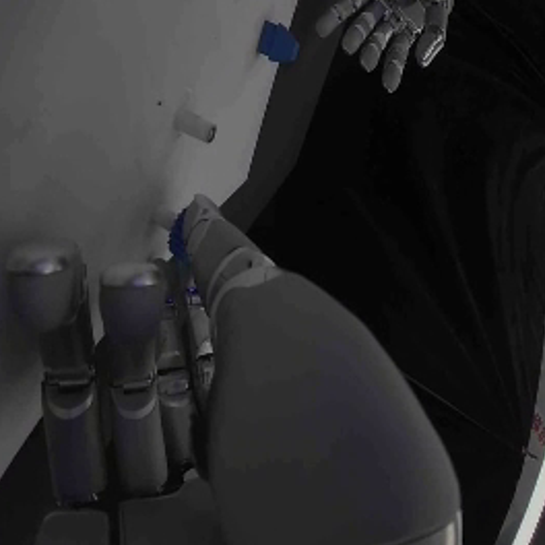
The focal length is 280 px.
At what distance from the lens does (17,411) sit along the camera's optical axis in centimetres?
7.2

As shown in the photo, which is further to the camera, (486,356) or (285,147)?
(486,356)

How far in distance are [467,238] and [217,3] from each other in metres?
0.813

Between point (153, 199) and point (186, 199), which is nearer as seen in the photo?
point (153, 199)

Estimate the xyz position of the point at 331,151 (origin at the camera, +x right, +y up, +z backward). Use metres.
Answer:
(0.159, 0.262, -0.719)

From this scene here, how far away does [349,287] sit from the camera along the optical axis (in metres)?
0.732

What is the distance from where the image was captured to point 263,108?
0.240m

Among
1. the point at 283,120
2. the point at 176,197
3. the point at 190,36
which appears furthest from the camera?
the point at 283,120

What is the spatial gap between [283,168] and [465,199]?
547 mm

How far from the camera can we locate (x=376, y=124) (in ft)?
2.313

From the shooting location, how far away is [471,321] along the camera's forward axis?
2.219 feet

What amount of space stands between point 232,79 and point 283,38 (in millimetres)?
41

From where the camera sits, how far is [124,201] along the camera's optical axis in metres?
0.106

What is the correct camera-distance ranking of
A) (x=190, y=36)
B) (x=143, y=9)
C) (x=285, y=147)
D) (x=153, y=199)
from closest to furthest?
(x=143, y=9) < (x=190, y=36) < (x=153, y=199) < (x=285, y=147)

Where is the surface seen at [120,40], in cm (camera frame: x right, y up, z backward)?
(-4.6, 5.9, -6.8)

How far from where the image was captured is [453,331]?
2.248 ft

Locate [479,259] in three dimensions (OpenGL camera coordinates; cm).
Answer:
(59.6, 4.2, -67.3)

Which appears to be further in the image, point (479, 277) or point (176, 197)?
point (479, 277)

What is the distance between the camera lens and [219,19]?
0.370ft

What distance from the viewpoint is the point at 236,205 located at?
12.08 inches

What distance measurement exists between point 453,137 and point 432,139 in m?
0.073

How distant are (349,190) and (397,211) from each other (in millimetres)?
136
